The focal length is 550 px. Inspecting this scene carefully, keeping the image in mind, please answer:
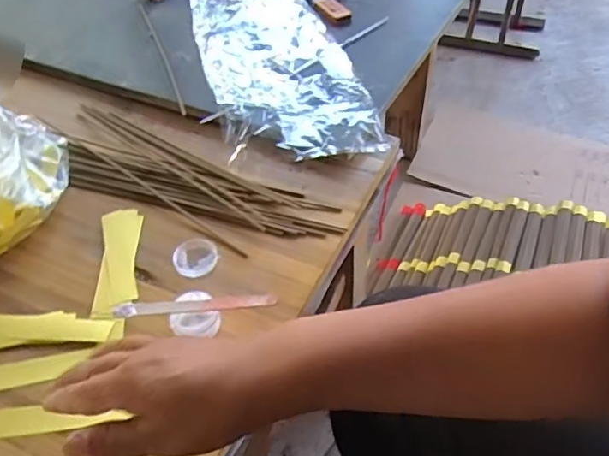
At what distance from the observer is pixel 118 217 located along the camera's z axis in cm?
52.6

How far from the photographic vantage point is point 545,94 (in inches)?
53.49

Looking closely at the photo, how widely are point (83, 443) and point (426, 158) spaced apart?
970 millimetres

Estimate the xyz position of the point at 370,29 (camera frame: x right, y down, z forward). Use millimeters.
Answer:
(90, -270, 730)

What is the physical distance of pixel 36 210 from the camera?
497 mm

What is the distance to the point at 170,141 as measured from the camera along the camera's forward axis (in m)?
0.599

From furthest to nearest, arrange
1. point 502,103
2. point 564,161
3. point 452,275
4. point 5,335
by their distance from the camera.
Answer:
point 502,103, point 564,161, point 452,275, point 5,335

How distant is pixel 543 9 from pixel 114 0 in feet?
4.463

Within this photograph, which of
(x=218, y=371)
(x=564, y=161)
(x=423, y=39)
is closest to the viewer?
(x=218, y=371)

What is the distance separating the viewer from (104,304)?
0.456 m

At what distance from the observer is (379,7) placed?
2.573 feet

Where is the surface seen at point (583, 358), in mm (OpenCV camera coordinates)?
(136, 64, 264)

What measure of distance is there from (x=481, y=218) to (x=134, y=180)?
0.598 meters

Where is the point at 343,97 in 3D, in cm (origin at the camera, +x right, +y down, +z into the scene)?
(4.4, -14.9, 61.6)

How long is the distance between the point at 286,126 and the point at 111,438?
1.202 feet

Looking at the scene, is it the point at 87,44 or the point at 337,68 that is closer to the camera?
the point at 337,68

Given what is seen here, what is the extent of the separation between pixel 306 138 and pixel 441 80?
949mm

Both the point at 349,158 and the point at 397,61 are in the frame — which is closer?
the point at 349,158

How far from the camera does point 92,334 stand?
17.25 inches

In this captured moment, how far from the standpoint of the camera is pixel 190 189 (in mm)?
544

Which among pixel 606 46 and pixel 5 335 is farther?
pixel 606 46

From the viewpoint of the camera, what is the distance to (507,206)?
0.906 m

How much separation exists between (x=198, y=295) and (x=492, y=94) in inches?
45.38
